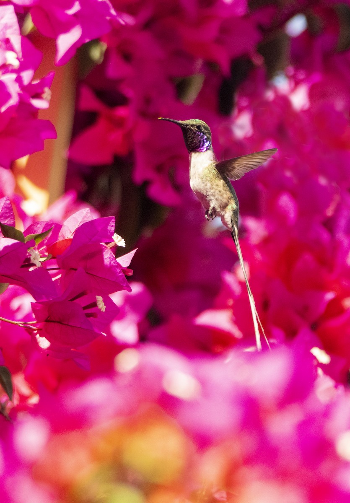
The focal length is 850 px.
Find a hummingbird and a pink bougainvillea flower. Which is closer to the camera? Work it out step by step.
Hummingbird: at (219, 187), depth ≈ 42.1 cm
Pink bougainvillea flower: at (73, 315), depth ≈ 47.7 cm
Depths: 42.1 < 47.7
Closer: hummingbird
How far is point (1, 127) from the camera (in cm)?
55.2
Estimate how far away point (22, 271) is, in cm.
46.6
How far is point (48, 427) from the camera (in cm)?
40.5
